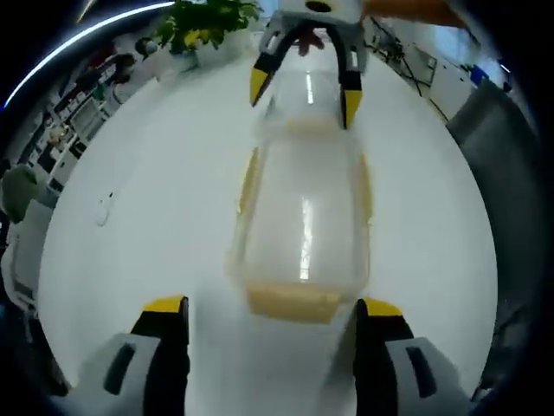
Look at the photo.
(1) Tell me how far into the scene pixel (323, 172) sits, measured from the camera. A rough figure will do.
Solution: around 18 cm
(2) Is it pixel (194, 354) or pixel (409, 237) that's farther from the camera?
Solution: pixel (409, 237)
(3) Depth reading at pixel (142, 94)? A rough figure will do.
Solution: around 53 cm
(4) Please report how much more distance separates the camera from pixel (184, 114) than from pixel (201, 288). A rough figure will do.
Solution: around 14 cm
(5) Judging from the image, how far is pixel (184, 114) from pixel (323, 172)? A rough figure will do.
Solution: around 29 cm
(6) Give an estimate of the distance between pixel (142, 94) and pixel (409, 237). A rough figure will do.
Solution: around 101 cm
